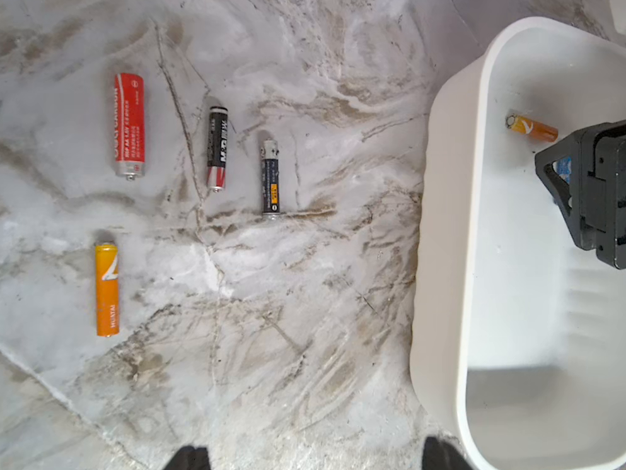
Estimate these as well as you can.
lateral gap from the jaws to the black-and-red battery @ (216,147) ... left by 6 centimeters
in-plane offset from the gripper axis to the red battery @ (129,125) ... left by 9 centimeters, up by 3 centimeters
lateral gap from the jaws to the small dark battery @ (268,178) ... left by 3 centimeters
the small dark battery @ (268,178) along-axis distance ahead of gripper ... 17 centimeters
